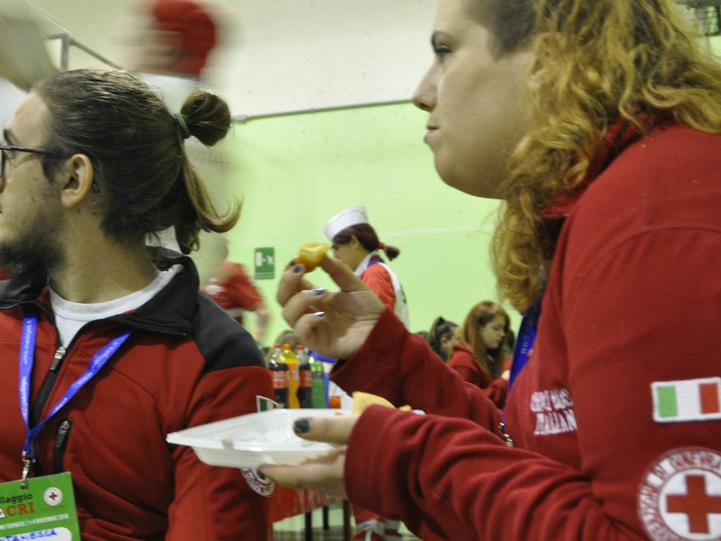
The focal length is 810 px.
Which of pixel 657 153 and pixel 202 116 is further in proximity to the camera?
pixel 202 116

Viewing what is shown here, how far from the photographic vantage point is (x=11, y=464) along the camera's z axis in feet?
4.32

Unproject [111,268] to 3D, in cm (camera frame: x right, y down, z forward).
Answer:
(-46, 0, 145)

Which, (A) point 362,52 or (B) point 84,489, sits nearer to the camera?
(B) point 84,489

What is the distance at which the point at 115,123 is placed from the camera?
1.46m

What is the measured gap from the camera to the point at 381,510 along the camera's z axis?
2.63ft

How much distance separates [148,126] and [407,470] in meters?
0.96

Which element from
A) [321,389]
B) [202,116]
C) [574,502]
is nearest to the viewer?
[574,502]

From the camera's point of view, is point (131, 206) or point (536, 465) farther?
point (131, 206)

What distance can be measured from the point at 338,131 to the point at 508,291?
607 centimetres

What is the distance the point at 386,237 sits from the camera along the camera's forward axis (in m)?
6.89

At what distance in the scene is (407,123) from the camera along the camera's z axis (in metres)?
6.92

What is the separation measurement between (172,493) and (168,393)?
17 cm

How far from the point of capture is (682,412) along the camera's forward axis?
66cm

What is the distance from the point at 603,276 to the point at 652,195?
0.27 feet

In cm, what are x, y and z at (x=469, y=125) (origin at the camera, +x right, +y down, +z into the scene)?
(14, -18, 102)

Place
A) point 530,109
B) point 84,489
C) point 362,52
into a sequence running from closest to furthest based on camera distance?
point 530,109
point 84,489
point 362,52

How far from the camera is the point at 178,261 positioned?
155 centimetres

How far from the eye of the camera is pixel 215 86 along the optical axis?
9.82ft

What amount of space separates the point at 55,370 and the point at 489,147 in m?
0.80

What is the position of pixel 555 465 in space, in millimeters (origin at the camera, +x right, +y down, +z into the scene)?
(177, 178, 776)

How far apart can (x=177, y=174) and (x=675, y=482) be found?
1.15 metres

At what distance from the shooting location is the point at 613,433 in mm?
695
